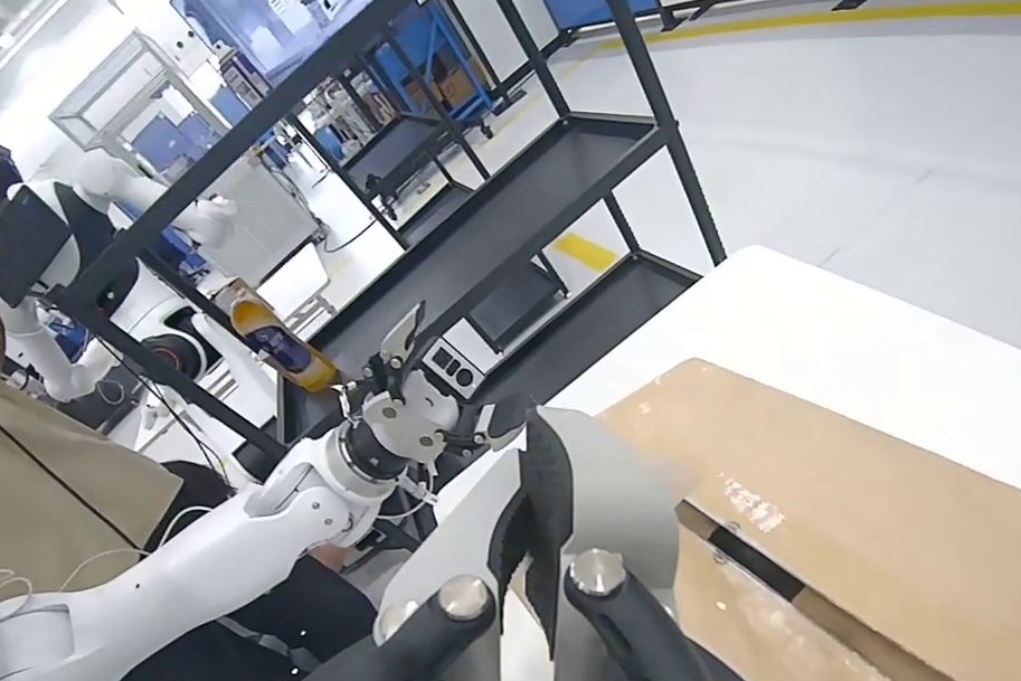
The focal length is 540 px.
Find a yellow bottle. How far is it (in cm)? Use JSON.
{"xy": [262, 330], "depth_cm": 83.0}
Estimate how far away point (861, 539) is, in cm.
27.8
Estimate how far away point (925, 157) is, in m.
1.435
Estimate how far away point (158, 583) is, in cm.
48.1
